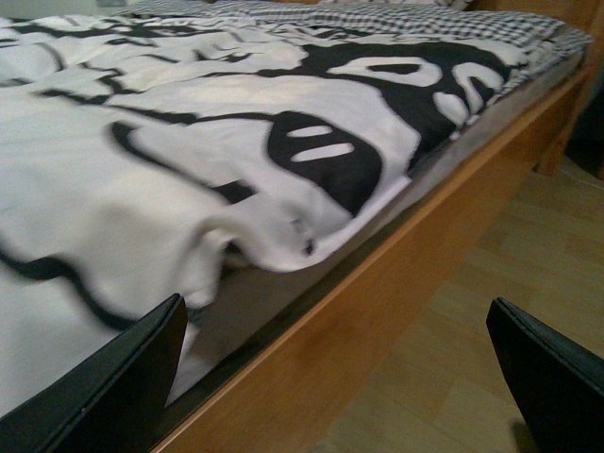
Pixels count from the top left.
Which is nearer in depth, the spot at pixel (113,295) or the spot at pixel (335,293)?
the spot at pixel (113,295)

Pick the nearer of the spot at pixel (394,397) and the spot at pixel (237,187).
the spot at pixel (237,187)

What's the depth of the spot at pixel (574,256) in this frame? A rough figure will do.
roughly 36 inches

